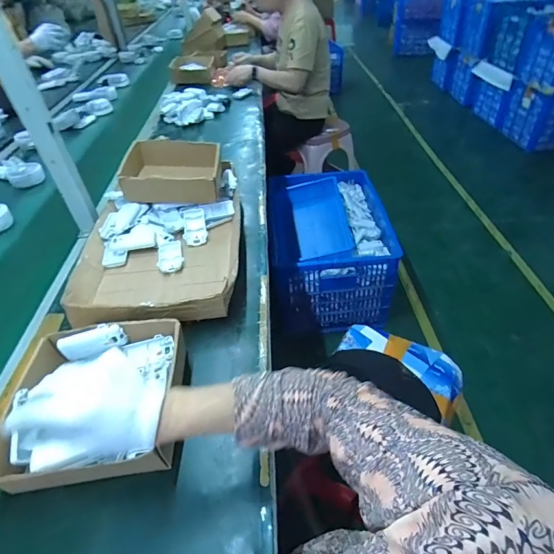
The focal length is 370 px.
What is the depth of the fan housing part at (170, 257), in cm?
78.8
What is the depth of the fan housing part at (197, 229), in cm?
83.3
